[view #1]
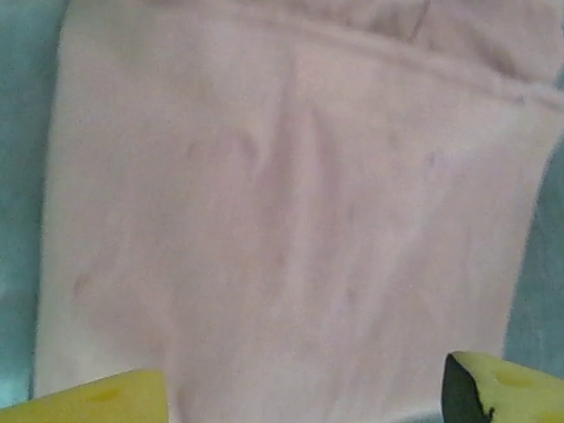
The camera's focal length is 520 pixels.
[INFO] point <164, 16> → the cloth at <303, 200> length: 9.0 cm
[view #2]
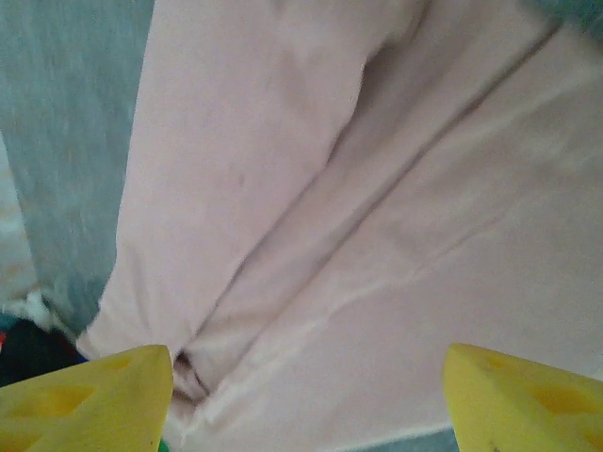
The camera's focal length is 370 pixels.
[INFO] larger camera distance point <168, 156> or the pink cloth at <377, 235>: point <168, 156>
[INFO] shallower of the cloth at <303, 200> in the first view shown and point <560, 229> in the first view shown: the cloth at <303, 200> in the first view shown
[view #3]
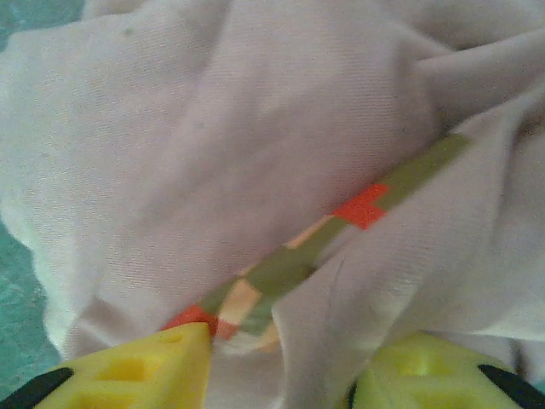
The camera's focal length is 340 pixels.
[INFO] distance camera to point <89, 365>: 6.8 cm
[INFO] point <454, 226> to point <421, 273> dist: 1.3 cm
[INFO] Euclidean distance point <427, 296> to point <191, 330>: 5.6 cm
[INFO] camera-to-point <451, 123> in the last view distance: 10.4 cm
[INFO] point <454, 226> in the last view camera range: 7.6 cm
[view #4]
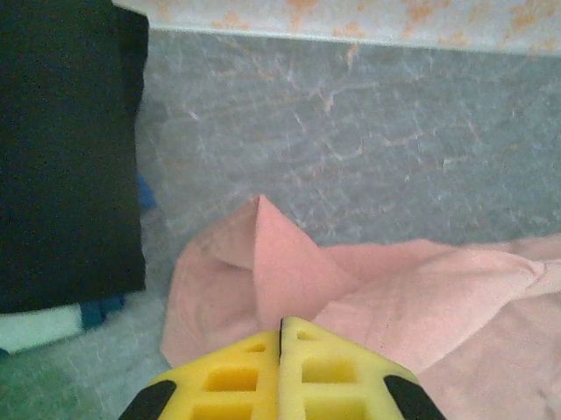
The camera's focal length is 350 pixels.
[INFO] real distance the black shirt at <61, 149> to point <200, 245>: 12.9 cm
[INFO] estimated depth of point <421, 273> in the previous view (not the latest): 7.6 cm
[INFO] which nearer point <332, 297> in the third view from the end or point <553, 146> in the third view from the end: point <553, 146> in the third view from the end
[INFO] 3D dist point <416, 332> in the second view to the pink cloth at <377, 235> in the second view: 5.3 cm
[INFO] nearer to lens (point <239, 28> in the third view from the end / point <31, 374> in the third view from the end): point <239, 28> in the third view from the end
